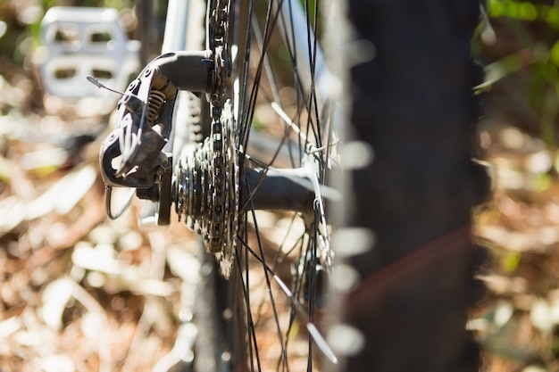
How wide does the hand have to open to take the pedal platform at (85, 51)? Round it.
0.1m
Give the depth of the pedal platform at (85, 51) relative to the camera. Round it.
1.2m
